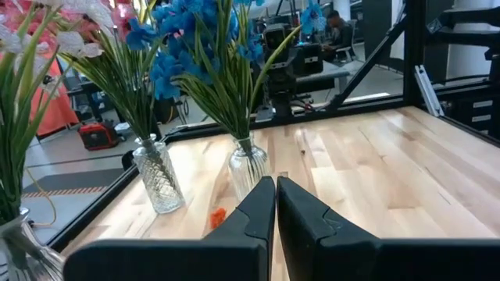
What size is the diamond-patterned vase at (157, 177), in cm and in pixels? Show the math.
Real size ≈ 13.1 cm
Edges: (145, 140), (169, 211)
Apparent size = sqrt((169 - 145)^2 + (211 - 140)^2) = 75 px
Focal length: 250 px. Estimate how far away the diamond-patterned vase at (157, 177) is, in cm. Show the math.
Distance from the camera = focal length * real size / apparent size = 250 * 13.1 / 75 = 43.7 cm
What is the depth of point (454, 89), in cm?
70.6
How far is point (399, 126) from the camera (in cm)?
58.8
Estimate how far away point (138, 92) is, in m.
0.366
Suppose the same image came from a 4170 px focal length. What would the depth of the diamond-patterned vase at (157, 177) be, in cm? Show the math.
Distance from the camera = focal length * real size / apparent size = 4170 * 13.1 / 75 = 728.4 cm
